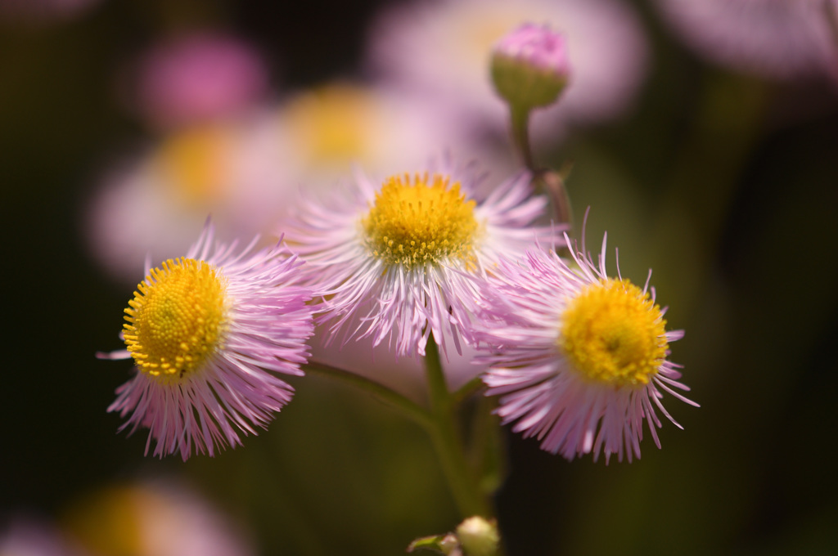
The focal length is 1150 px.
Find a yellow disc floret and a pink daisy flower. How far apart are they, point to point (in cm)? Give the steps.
Yellow disc floret: at (176, 318), depth ≈ 8.2 cm
Pink daisy flower: at (413, 251), depth ≈ 8.7 cm
Difference across the image ≈ 1.8 cm
Depth difference = 8.7 - 8.2 = 0.5 cm
Total distance = √(difference across the image² + depth difference²) = √(1.8² + 0.5²) = 1.9 cm
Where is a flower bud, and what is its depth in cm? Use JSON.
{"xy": [530, 67], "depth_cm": 9.4}
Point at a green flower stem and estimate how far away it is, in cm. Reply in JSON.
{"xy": [450, 441], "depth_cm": 8.6}
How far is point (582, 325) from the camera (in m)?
0.078
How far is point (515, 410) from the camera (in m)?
0.076
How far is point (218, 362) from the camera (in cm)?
8.2
